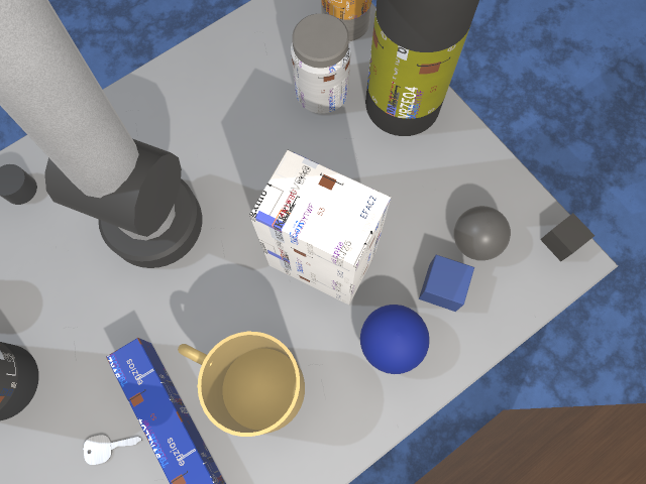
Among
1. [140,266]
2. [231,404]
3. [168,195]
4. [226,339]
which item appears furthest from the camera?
[140,266]

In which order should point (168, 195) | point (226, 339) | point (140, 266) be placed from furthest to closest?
point (140, 266)
point (168, 195)
point (226, 339)

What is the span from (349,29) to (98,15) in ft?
4.46

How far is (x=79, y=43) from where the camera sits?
1.69 metres

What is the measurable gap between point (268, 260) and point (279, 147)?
0.14 metres

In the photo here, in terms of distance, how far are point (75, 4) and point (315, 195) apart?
5.414 feet

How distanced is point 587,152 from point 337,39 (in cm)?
123.9

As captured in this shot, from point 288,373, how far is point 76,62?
34.6cm

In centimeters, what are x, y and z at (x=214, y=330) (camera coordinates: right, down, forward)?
(-11.3, 9.2, 58.1)

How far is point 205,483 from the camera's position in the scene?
0.50 m

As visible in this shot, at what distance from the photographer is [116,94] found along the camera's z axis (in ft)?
2.19

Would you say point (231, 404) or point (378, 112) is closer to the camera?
point (231, 404)

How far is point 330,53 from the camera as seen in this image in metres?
0.56

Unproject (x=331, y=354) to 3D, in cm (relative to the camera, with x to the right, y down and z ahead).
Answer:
(0.9, 11.5, 57.2)

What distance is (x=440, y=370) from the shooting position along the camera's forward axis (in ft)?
1.86

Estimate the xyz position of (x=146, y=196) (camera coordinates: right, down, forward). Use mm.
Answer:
(-149, -39, 474)

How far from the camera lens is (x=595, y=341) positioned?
1.41 metres

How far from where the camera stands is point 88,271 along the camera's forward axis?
1.972 ft

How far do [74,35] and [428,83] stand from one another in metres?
1.52

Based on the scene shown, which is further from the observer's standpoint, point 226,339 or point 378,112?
point 378,112

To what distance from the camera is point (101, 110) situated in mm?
391

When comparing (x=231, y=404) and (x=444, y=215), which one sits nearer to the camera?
(x=231, y=404)

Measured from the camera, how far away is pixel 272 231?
0.46 metres
